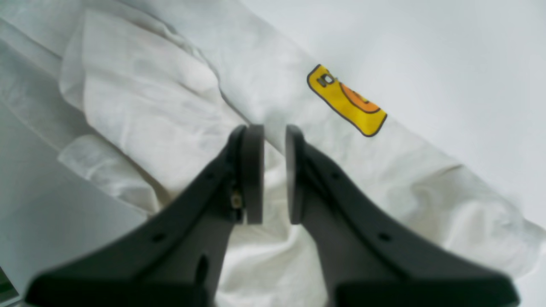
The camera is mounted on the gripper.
Question: How long would the label located at 345,99 be if I held it up to a ruler?
1. 4.7 centimeters
2. 13.6 centimeters
3. 8.0 centimeters
Answer: 3

